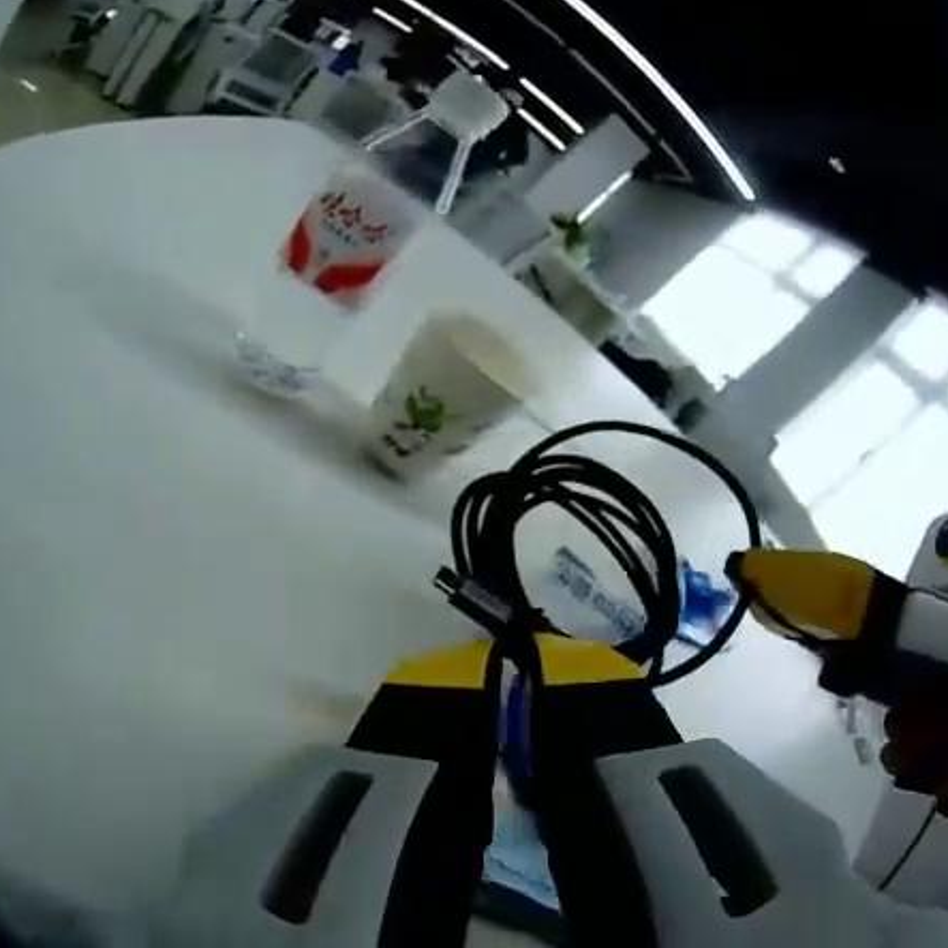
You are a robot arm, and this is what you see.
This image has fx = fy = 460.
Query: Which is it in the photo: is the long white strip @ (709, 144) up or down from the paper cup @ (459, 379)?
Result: Up
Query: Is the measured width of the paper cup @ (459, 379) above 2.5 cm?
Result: Yes
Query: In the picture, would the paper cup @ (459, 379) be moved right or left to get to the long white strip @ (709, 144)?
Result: Right
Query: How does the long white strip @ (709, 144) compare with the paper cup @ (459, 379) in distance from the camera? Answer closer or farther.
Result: Farther
